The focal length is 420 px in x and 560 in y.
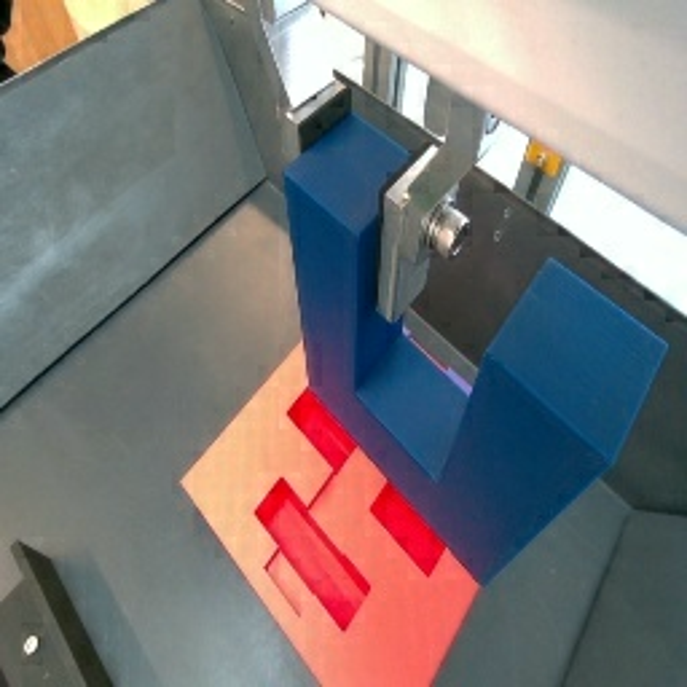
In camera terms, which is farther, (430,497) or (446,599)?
(446,599)

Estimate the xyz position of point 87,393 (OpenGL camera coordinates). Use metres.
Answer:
(-0.277, -0.042, -0.462)

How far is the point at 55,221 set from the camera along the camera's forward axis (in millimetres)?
475

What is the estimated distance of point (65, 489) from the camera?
416 millimetres

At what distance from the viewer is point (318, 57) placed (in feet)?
0.43

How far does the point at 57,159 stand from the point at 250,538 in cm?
39.7

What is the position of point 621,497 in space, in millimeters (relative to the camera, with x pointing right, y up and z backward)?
(284, -116, -413)

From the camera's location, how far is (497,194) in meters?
0.38

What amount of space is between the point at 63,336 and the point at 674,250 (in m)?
0.64

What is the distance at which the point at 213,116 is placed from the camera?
1.861ft

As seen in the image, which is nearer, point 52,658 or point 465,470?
point 465,470

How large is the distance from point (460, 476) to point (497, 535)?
0.79 inches

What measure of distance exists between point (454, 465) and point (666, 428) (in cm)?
31.3

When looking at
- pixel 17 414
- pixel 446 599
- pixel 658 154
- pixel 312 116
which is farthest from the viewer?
pixel 17 414

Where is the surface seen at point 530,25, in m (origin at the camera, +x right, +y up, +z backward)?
(0.029, 0.035, -0.061)

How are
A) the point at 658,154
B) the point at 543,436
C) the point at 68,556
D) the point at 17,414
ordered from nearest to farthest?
1. the point at 658,154
2. the point at 543,436
3. the point at 68,556
4. the point at 17,414

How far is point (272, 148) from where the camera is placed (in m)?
0.57

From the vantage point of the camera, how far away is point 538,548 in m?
0.39

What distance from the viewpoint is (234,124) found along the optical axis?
58.3 cm

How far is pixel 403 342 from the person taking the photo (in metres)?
0.18

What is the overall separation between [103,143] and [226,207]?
0.16 meters

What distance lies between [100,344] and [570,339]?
511 mm

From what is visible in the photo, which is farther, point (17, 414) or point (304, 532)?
point (17, 414)
